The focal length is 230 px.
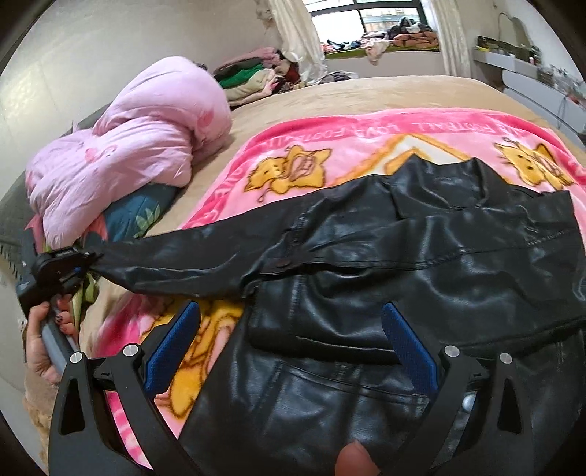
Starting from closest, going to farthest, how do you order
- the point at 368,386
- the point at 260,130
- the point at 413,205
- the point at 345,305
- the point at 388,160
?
the point at 368,386 < the point at 345,305 < the point at 413,205 < the point at 388,160 < the point at 260,130

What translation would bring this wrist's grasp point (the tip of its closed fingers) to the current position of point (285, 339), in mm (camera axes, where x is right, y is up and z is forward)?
(-6, -51, 57)

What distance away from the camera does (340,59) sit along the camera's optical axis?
6.353ft

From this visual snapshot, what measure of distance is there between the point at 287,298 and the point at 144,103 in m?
0.702

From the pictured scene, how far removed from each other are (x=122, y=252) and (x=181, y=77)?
2.076 ft

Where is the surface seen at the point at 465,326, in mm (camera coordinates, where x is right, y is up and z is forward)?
(154, -76, 144)

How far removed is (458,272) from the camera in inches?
6.74

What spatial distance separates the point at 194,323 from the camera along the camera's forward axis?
102 mm

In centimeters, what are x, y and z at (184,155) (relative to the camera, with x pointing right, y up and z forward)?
(-34.1, 27.3, 62.2)

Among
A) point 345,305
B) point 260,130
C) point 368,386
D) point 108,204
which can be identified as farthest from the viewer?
point 260,130

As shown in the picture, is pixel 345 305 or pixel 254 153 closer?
pixel 345 305

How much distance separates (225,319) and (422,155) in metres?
0.434

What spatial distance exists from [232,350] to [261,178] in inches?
14.76

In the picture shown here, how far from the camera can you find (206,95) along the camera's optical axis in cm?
61.9

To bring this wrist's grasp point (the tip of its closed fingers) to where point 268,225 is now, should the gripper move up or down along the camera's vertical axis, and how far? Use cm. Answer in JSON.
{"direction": "up", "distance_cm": 5.8}

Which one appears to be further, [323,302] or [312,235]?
[312,235]

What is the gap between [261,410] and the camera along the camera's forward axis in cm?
14.8

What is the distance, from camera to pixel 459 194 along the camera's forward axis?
24.3 cm

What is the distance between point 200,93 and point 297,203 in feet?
2.031

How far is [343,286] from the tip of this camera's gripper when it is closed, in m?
0.083

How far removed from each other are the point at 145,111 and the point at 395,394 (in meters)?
0.814

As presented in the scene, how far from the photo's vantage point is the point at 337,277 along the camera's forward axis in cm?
20.0

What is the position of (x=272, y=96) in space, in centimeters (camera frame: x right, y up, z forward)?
(-15.6, 119.2, 157.3)

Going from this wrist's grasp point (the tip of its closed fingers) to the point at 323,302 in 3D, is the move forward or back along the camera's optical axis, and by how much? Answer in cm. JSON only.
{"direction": "forward", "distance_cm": 6.4}

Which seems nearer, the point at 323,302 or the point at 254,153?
the point at 323,302

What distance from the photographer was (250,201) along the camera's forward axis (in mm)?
430

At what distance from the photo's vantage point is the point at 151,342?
0.071 m
